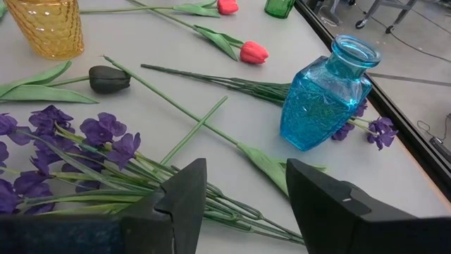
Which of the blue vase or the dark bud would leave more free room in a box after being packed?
The dark bud
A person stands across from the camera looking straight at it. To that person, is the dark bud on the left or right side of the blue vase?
Right
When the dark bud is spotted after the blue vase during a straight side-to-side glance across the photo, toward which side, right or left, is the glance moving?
Left
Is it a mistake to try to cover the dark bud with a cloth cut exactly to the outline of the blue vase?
No
